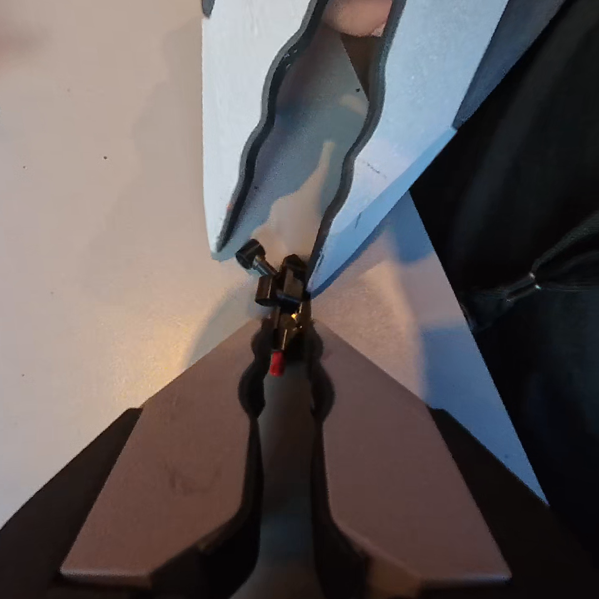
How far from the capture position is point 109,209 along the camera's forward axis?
0.164m

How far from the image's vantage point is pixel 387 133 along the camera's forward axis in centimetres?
13.7

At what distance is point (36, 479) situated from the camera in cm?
12.5

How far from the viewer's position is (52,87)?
0.587 feet

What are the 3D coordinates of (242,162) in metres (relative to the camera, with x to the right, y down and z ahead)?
(-0.018, -0.039, 0.142)

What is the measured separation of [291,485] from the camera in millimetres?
136

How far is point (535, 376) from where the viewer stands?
0.577 ft

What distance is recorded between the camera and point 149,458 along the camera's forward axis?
79mm

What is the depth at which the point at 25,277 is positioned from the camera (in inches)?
5.87

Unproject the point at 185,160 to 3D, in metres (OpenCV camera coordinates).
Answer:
(-0.043, -0.049, 0.176)

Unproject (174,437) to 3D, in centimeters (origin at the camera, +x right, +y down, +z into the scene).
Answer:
(-2.4, 2.8, 8.4)

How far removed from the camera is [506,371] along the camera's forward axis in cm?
18.6
